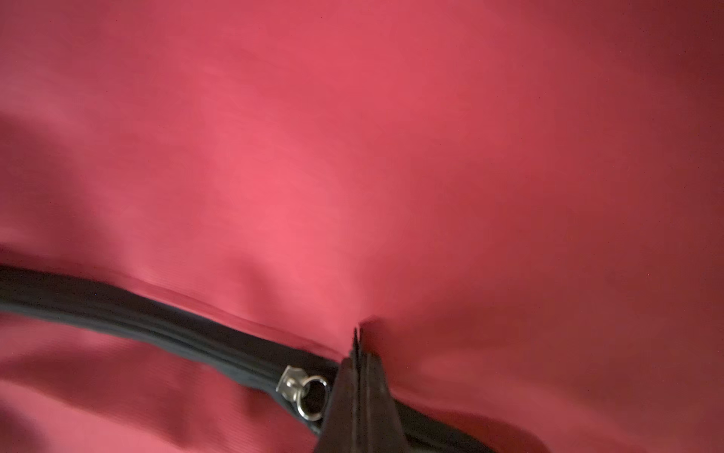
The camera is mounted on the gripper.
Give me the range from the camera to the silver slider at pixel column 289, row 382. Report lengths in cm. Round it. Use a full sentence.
Along the camera's viewing axis, the silver slider at pixel column 289, row 382 is 10 centimetres out.
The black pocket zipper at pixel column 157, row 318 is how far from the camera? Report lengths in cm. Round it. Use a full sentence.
The estimated depth of the black pocket zipper at pixel column 157, row 318 from the camera is 9 centimetres.
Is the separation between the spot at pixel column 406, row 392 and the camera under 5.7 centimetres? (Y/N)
N
